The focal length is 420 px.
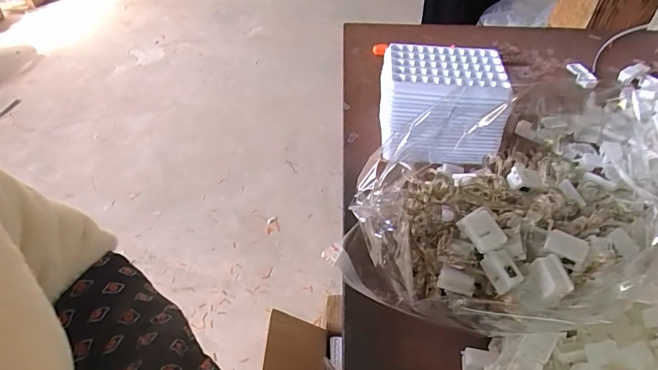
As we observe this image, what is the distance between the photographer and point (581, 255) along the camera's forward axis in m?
0.284

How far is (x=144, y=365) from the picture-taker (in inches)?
9.35

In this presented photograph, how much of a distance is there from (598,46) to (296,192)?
979 mm

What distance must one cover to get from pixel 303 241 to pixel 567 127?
35.98 inches

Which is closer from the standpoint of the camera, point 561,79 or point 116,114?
point 561,79

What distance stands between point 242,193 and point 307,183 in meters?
0.227

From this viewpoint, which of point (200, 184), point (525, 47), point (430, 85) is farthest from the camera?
point (200, 184)

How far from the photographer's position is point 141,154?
1.577 metres

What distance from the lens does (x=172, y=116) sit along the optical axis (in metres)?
1.746

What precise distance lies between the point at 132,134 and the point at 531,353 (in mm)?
1661

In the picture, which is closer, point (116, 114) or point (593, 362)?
point (593, 362)

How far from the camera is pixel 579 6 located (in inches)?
50.79

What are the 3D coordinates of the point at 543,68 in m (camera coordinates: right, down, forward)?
(0.336, -0.182, 0.663)

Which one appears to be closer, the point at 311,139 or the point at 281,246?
the point at 281,246

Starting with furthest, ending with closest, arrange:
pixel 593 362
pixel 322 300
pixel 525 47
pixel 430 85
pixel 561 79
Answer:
1. pixel 322 300
2. pixel 525 47
3. pixel 561 79
4. pixel 430 85
5. pixel 593 362

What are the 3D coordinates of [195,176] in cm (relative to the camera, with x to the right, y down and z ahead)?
(-48.2, -3.1, 153.4)

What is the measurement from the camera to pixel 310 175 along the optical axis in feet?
4.990

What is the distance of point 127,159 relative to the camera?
5.175ft

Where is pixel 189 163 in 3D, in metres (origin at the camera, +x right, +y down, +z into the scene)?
(-0.494, -0.077, 1.501)

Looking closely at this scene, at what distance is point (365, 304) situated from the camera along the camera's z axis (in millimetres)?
362

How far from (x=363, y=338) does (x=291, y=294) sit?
0.864 meters

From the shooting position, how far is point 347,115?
573mm

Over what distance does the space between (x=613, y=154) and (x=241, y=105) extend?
1.535 metres
